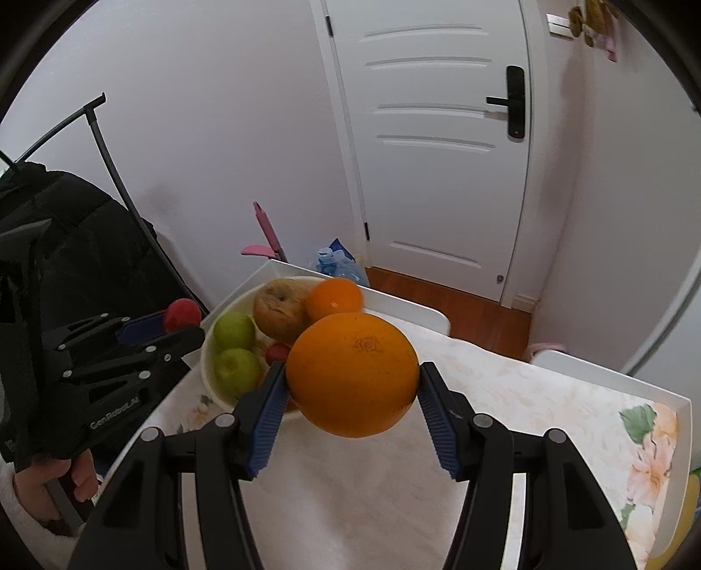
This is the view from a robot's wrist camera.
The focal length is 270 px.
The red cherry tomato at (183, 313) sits 175 mm from the camera.
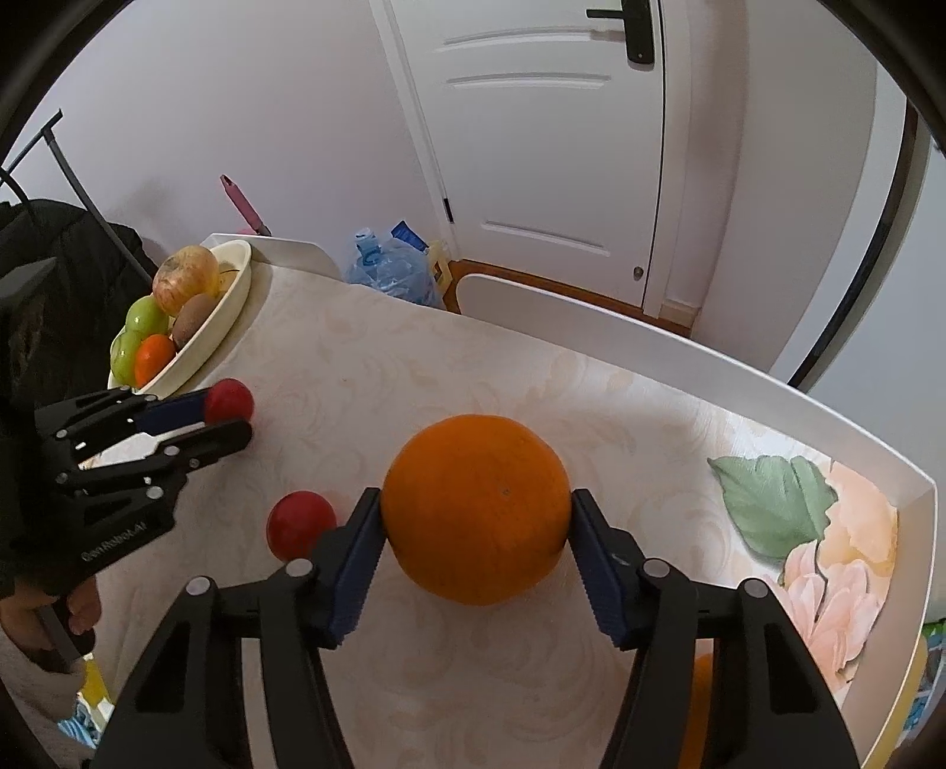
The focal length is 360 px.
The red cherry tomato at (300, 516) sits 125 mm from the camera.
